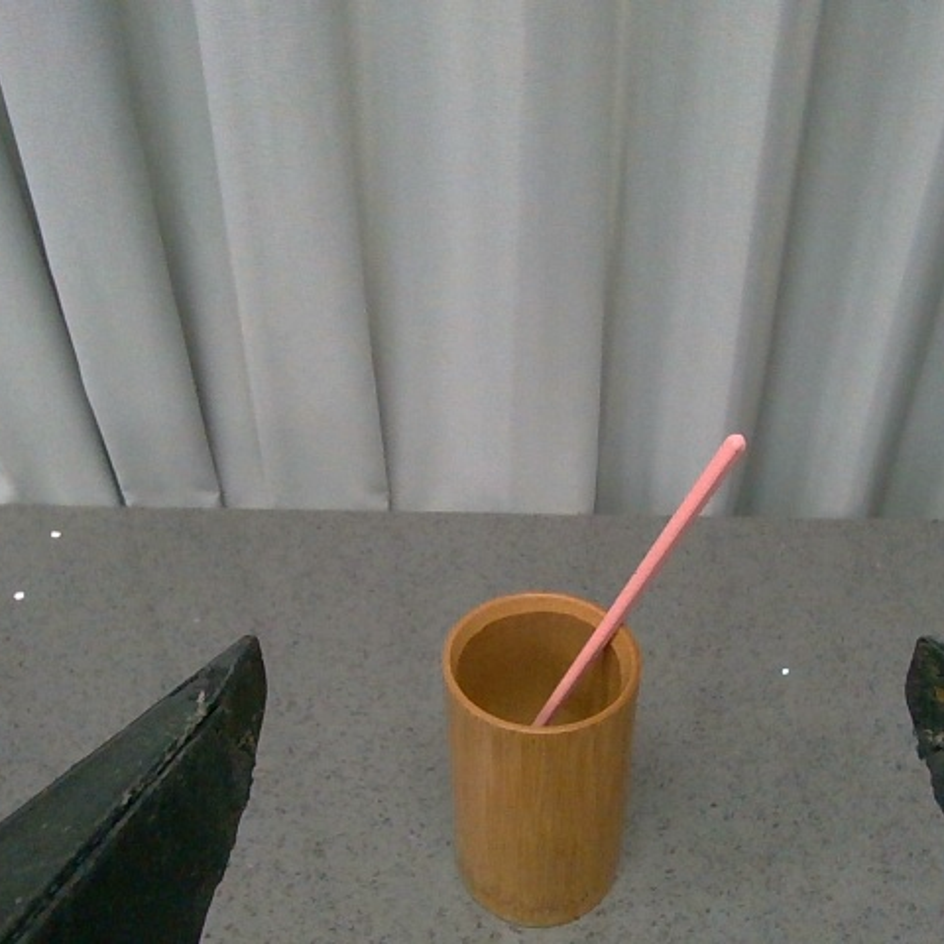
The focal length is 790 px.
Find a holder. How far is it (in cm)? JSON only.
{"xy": [541, 807], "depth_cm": 30.8}
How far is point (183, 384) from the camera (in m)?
0.60
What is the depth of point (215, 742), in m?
0.09
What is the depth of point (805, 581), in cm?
56.6
